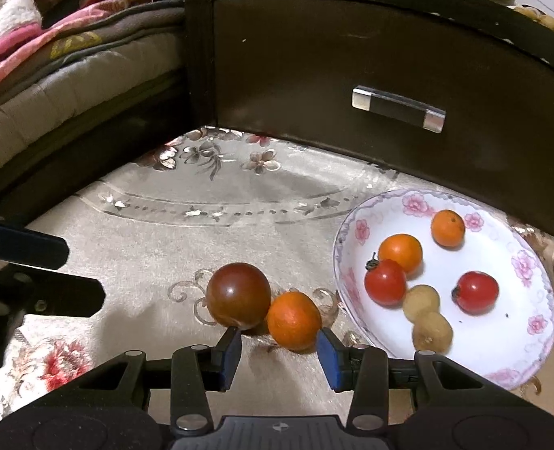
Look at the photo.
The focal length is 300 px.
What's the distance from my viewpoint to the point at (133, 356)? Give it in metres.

0.078 m

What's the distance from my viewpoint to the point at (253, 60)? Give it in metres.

0.307 m

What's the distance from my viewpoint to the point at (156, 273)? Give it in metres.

0.219 m

